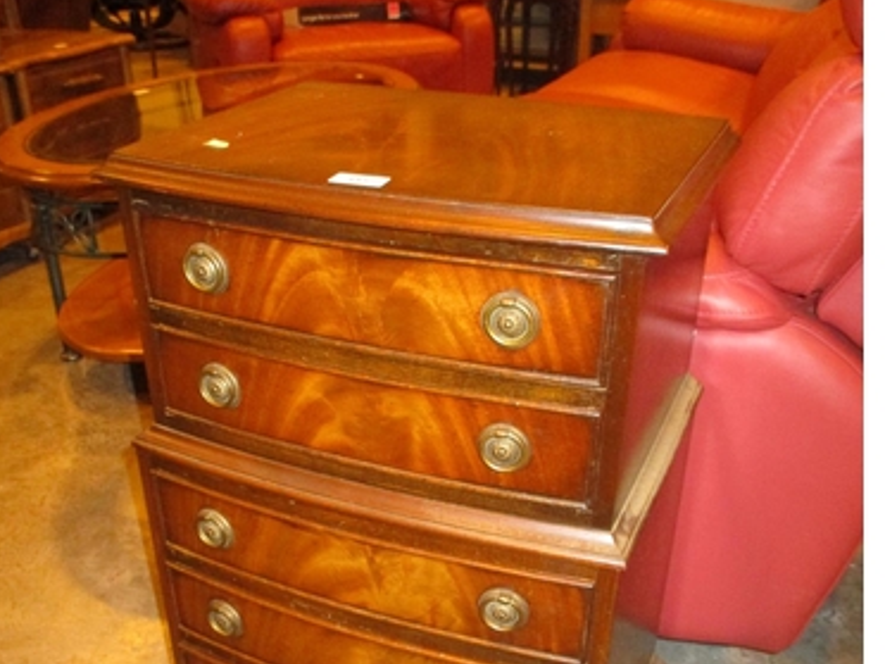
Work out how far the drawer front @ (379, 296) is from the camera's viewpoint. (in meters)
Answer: 1.135 meters, roughly.
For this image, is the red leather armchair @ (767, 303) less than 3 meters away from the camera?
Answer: yes
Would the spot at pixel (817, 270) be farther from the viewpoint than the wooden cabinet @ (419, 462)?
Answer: yes
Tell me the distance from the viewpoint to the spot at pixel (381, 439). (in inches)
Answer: Roughly 47.4 inches from the viewpoint.
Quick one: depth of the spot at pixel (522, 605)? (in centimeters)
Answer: Approximately 121.4 centimeters.
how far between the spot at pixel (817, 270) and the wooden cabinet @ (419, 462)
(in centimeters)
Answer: Roughly 54.8 centimeters in a straight line.
